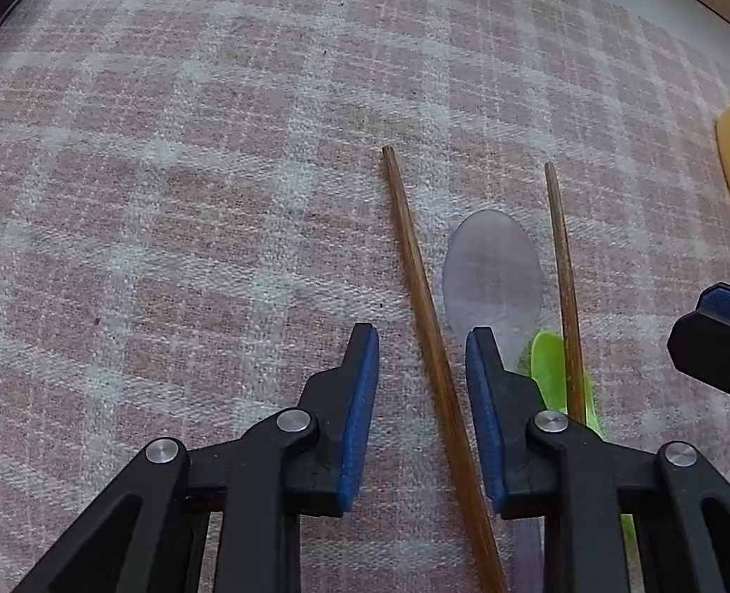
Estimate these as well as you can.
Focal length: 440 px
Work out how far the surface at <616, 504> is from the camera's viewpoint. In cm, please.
5.5 centimeters
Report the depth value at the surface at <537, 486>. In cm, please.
6.7 centimeters
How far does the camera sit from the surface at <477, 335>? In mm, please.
113 millimeters
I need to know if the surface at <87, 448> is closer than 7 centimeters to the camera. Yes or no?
no
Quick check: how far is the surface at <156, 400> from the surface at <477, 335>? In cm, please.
9.4 centimeters
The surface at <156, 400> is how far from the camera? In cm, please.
11.6 centimeters
